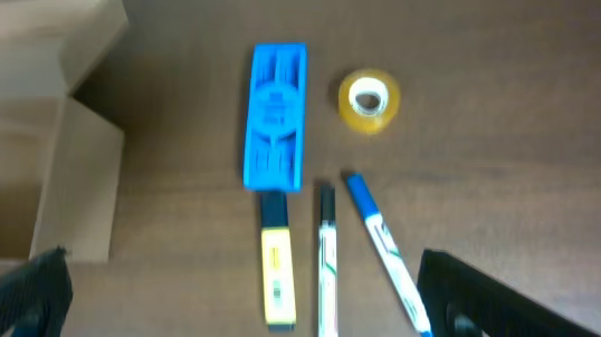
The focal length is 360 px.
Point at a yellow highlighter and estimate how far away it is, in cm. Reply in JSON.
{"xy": [279, 297], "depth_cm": 30.4}
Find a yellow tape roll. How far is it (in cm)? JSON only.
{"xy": [369, 93], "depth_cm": 34.9}
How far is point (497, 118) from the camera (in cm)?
32.7
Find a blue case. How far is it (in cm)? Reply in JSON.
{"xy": [277, 89], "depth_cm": 34.5}
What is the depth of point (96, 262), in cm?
35.5
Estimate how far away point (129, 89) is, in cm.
40.7
